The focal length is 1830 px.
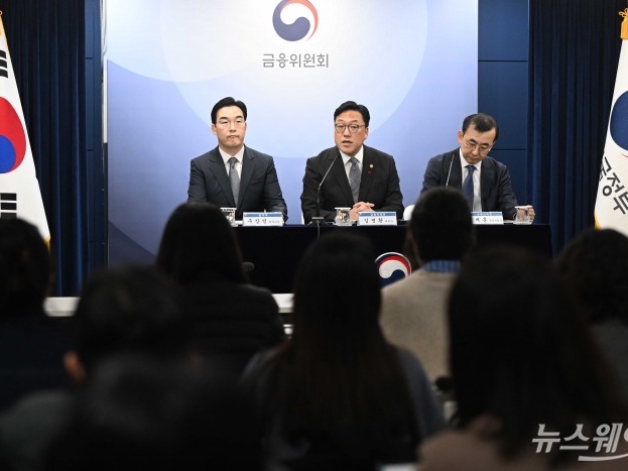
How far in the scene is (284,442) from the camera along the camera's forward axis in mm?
3334

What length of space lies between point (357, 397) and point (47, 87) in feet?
30.4

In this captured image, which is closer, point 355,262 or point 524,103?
point 355,262

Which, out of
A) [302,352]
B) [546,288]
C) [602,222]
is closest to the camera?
[546,288]

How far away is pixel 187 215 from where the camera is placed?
4546 mm

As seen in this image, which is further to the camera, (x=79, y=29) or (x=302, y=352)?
(x=79, y=29)

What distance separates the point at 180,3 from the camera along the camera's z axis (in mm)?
12232

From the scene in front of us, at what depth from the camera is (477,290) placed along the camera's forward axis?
7.48 ft

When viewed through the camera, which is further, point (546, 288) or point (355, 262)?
point (355, 262)

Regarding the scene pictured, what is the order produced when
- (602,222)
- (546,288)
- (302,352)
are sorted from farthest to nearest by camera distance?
(602,222) → (302,352) → (546,288)

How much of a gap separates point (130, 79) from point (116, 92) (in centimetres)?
13

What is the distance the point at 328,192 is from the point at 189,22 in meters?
2.09

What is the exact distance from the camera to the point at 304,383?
3.28 m

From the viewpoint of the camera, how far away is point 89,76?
12879 millimetres

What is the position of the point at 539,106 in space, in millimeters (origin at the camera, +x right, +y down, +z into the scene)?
(1575, -900, 12762)

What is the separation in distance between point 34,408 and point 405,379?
4.14ft

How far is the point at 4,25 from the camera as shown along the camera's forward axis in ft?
39.7

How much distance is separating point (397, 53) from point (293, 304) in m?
9.16

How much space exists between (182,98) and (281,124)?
700 mm

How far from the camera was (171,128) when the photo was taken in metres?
12.3

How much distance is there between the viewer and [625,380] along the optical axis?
3.65 m

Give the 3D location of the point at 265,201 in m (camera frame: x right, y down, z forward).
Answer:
(-0.29, -0.21, 11.11)

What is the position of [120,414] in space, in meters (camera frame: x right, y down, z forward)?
(-0.14, 0.13, 1.35)
